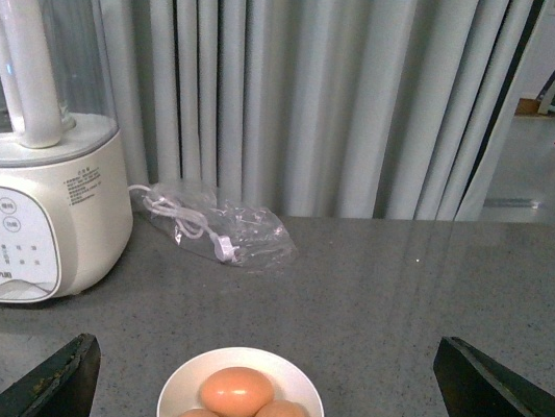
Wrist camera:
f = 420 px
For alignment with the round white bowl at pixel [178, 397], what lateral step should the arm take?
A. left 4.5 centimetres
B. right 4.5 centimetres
A. left 4.5 centimetres
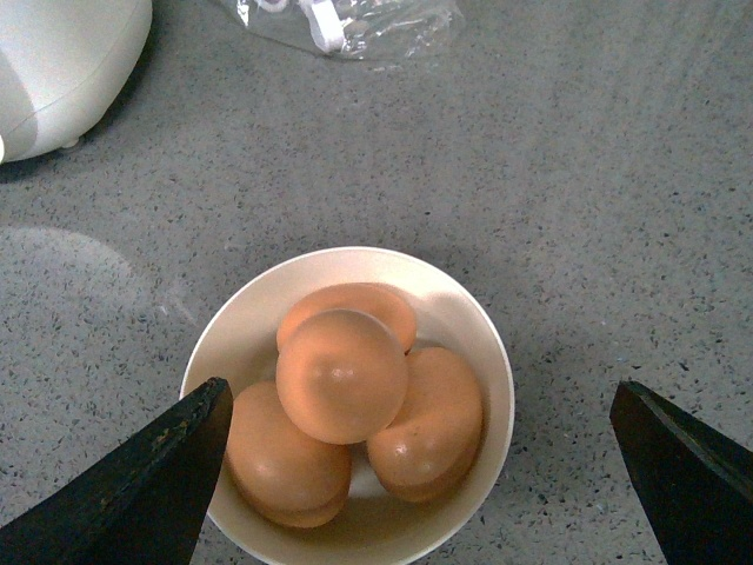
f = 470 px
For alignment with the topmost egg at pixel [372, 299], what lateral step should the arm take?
Left 1.0 centimetres.
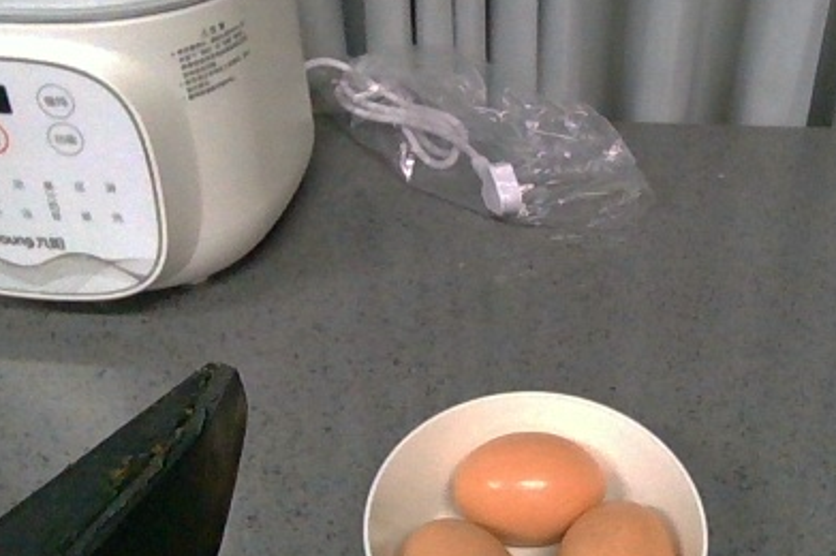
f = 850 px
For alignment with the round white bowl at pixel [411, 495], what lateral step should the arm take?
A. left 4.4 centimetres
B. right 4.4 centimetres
A. left 4.4 centimetres
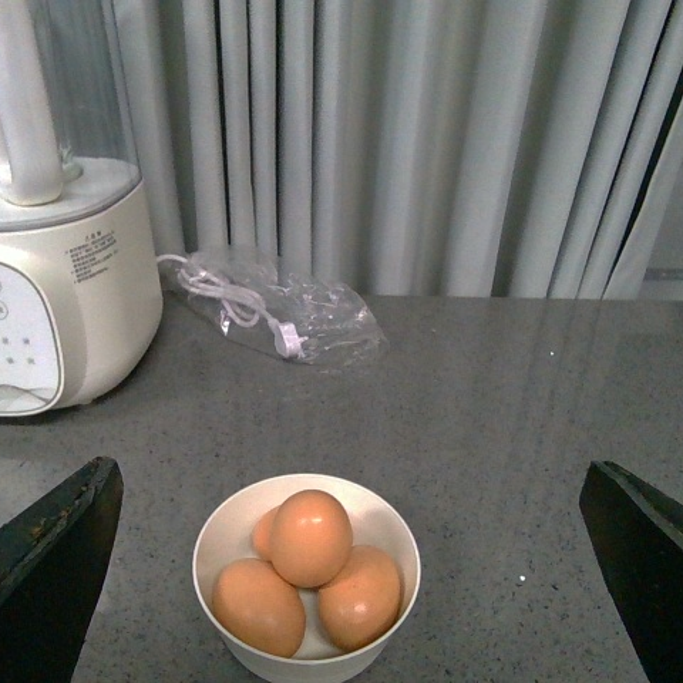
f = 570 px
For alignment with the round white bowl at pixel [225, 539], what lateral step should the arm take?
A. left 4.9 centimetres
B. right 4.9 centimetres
A. left 4.9 centimetres
